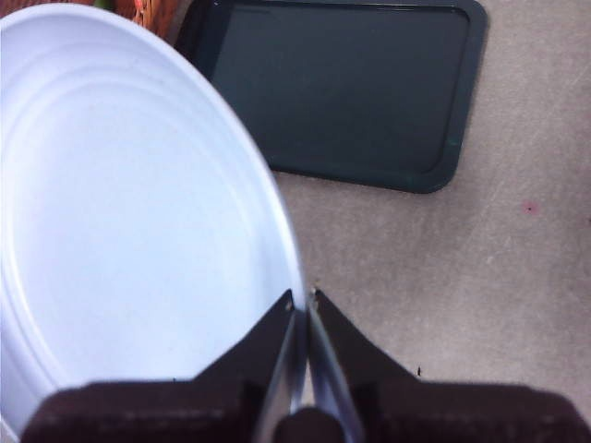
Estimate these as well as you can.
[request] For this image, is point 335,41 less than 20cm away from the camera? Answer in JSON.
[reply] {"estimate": false}
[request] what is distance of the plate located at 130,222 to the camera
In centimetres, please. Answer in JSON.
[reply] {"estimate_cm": 16.9}
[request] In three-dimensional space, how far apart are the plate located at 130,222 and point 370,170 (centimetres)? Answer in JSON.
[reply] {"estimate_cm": 19.8}
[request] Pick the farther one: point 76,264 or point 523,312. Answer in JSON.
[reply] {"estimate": "point 523,312"}
